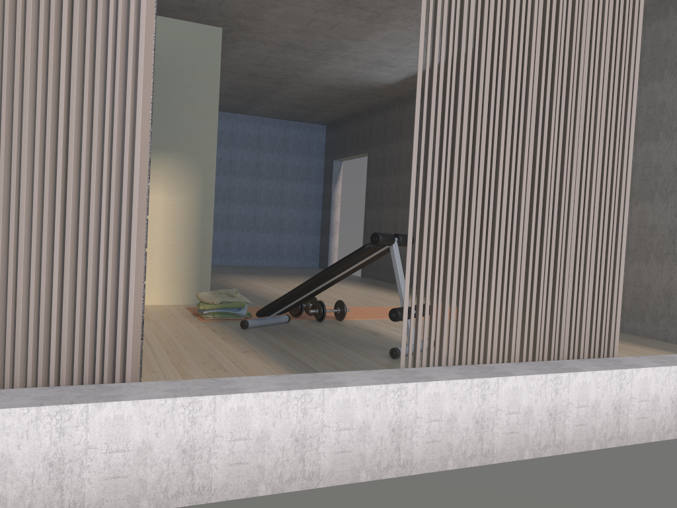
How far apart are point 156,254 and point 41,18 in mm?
3713

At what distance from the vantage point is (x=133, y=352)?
1.77 m

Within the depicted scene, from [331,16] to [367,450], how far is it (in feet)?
15.3

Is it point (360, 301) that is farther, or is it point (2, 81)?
point (360, 301)

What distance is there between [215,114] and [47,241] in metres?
3.87

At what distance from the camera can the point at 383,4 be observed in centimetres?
520

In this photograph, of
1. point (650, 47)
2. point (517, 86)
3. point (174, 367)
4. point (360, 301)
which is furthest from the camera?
point (360, 301)

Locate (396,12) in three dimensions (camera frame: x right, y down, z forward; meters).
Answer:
(0.53, -2.21, 5.36)

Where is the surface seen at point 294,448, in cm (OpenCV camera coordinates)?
(-13, 59, 177)

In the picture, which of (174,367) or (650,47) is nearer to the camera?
(174,367)

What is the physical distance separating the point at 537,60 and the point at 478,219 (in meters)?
0.68

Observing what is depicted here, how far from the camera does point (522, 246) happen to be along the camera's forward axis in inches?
92.4

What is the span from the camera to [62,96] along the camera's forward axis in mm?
1644

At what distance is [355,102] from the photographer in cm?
923

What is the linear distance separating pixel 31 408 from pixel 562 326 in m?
1.97

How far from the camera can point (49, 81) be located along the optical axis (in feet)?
5.35

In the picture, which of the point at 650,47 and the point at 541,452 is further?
the point at 650,47

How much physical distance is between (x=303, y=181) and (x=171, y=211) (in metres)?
6.20

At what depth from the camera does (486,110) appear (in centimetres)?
223

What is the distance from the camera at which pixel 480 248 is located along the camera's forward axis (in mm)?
2276

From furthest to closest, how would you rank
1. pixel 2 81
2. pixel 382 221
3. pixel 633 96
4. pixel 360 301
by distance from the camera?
pixel 382 221, pixel 360 301, pixel 633 96, pixel 2 81

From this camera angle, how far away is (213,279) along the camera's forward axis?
7.87 metres

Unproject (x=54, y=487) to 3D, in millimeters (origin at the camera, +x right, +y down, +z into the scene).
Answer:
(-729, 598, 1505)
